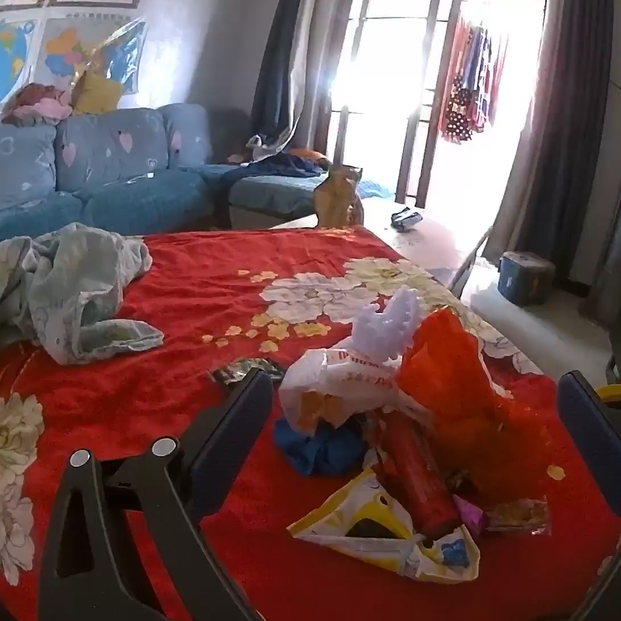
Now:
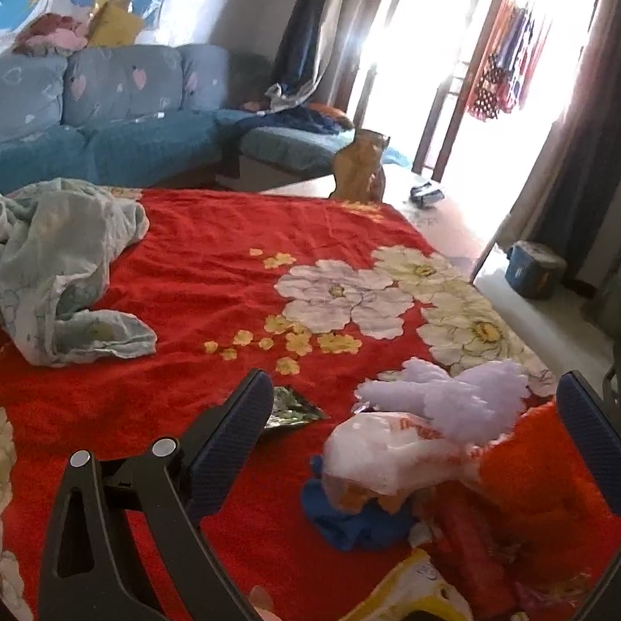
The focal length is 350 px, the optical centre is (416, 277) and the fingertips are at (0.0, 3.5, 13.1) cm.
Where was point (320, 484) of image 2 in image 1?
[287, 420]
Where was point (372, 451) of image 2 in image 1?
[314, 373]
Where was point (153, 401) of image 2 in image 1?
[161, 377]
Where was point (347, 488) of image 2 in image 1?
[301, 409]
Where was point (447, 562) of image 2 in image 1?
[394, 481]
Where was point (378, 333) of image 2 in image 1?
[345, 319]
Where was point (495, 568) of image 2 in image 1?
[435, 482]
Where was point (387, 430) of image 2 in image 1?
[326, 356]
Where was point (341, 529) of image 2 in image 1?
[304, 455]
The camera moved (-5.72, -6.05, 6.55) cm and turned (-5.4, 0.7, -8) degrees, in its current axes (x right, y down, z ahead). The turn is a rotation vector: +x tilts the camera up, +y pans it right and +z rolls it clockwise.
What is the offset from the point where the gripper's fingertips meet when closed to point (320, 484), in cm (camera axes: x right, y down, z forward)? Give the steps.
In image 1: (287, 420)
Lens distortion: too large to triangulate
Depth by eye ≈ 19.3 cm
Right of the camera ≈ -6.3 cm
Down from the camera ≈ 13.5 cm
From the fingertips = (right, down, depth) − fingertips = (-6.3, 13.5, 19.3) − (0.0, 3.5, 13.1) = (-6.3, 10.0, 6.2) cm
Would closing now pinch that exact spot? no
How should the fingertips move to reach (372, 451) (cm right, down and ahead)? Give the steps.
In image 1: (314, 373)
Lens distortion: too large to triangulate
Depth by eye ≈ 16.5 cm
Right of the camera ≈ -2.3 cm
Down from the camera ≈ 9.1 cm
From the fingertips = (right, down, depth) − fingertips = (-2.3, 9.1, 16.5) − (0.0, 3.5, 13.1) = (-2.3, 5.6, 3.4) cm
Would closing now pinch that exact spot? no
